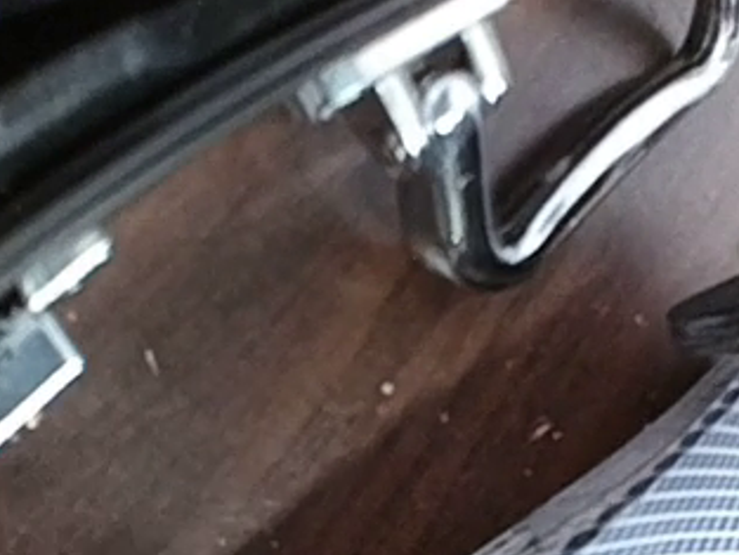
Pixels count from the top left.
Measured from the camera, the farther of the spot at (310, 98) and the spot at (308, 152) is the spot at (308, 152).
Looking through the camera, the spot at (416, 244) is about 10.4 centimeters away.
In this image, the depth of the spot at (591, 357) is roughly 13.3 centimeters.
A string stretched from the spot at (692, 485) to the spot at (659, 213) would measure 6.0 centimeters.
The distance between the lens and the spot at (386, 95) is 8.3 centimeters.
